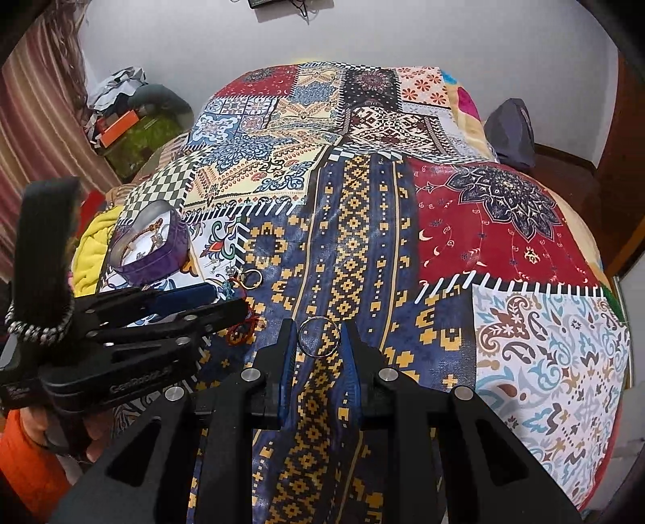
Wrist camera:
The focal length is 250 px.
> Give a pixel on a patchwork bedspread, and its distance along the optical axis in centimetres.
(354, 226), 20.1 cm
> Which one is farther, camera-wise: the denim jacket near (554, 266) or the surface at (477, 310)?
Not in view.
